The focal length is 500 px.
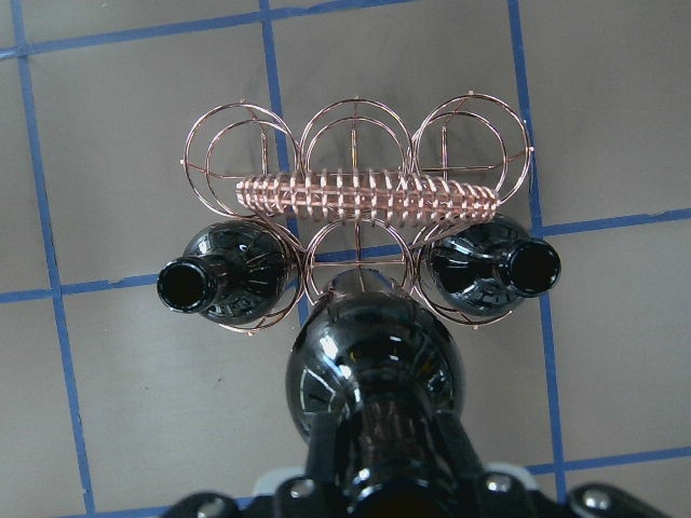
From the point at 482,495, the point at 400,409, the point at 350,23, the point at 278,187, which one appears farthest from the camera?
the point at 350,23

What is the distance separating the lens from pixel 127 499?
51.5 centimetres

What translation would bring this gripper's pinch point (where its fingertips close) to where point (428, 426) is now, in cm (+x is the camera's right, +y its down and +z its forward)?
(1.1, -1.2, -1.9)

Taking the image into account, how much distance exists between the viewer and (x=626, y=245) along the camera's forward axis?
19.32 inches

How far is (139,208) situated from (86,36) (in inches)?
6.88

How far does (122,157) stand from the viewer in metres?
0.492

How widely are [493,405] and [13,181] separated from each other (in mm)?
531

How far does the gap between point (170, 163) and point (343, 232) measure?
184 mm

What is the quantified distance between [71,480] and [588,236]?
0.582 m

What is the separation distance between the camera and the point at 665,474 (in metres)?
0.506

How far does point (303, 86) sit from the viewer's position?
0.485 metres

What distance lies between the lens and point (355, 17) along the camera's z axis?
1.573ft

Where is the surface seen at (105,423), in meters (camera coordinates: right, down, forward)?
(-0.253, 0.172, 0.510)

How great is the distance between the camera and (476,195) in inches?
6.89

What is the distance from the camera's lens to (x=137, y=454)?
51.2cm

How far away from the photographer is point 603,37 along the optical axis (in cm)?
47.7

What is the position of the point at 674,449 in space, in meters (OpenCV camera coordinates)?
(0.328, 0.197, 0.504)

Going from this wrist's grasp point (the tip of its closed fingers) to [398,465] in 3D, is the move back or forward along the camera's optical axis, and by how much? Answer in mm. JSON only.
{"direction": "back", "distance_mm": 45}

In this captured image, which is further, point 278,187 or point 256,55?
point 256,55

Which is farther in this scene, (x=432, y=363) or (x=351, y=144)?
(x=351, y=144)

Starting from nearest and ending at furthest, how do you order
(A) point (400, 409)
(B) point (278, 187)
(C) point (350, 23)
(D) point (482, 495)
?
(D) point (482, 495)
(A) point (400, 409)
(B) point (278, 187)
(C) point (350, 23)

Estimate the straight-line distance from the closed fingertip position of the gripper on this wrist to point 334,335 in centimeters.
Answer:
4.7

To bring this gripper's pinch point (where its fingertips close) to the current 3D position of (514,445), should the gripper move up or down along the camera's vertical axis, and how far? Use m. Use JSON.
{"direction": "down", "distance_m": 0.132}

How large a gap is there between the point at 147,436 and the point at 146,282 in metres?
0.159

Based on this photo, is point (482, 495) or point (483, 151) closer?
point (482, 495)

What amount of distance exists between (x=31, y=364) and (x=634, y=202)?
62.5 centimetres

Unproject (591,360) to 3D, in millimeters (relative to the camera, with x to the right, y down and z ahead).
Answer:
(240, 105, 499)
